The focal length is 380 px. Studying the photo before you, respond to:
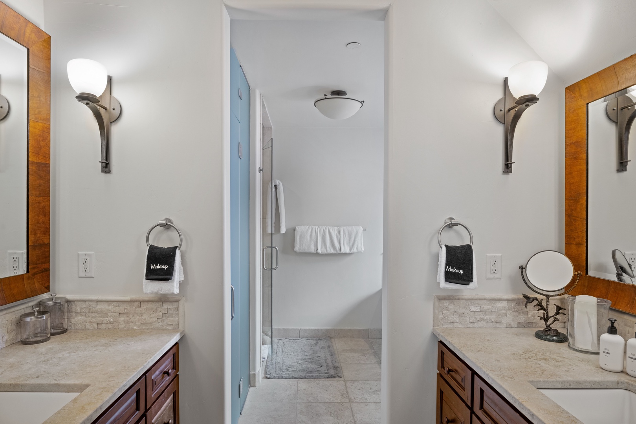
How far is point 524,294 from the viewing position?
1682mm

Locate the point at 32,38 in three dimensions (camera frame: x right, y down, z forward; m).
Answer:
(-1.17, -0.71, 1.56)

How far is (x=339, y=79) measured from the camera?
2.70m

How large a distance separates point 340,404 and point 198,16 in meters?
2.58

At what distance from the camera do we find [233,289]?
90.2 inches

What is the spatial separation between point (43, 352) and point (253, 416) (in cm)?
160

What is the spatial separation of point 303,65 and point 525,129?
139 cm

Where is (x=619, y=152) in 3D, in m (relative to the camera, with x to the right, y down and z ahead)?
(1.15, -0.23, 1.46)

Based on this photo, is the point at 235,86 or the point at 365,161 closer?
the point at 235,86

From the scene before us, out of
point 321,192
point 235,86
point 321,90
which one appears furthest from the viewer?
point 321,192

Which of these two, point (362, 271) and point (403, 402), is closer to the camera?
point (403, 402)

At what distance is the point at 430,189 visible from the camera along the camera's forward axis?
1.68 meters

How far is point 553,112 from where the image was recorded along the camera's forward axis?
173 centimetres

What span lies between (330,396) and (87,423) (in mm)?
2215

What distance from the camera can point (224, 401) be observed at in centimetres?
164

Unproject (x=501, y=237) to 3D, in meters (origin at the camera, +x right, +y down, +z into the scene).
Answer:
(0.82, 0.11, 1.71)

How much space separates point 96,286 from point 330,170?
2.91 meters

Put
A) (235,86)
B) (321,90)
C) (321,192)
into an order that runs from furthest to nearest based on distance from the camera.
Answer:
(321,192), (321,90), (235,86)

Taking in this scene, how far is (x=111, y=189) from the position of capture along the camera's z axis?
5.45 feet

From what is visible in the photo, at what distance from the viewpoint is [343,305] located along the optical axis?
13.9 feet

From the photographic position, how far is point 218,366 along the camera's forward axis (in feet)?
5.39

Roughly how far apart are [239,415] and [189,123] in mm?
1979

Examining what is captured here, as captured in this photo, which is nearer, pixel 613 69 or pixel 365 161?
pixel 613 69
